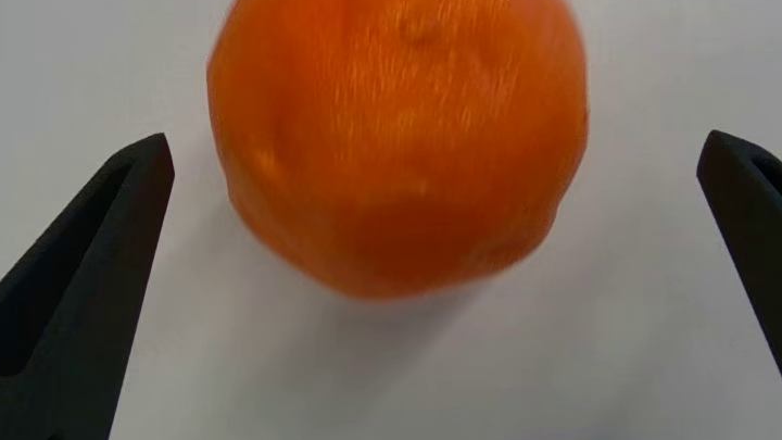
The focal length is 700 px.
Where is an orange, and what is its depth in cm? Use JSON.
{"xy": [399, 116], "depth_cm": 10.8}
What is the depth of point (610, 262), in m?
0.18
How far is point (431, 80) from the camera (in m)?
0.11
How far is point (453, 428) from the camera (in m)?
0.17
